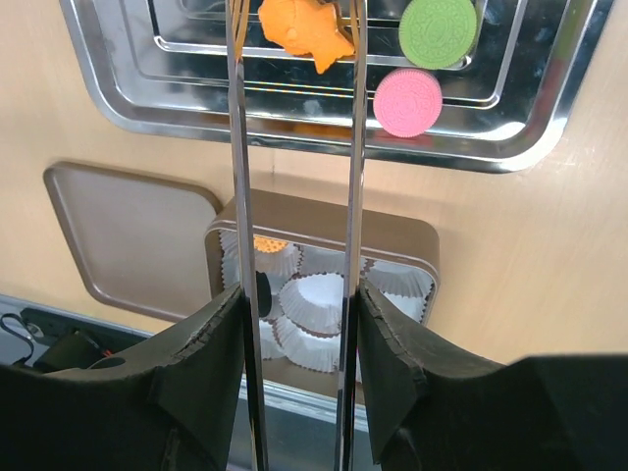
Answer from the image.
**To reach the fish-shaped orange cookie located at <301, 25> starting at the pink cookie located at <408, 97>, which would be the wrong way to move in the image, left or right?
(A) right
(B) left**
(A) right

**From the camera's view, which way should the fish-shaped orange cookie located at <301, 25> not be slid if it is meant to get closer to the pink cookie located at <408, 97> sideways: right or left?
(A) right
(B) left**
(B) left

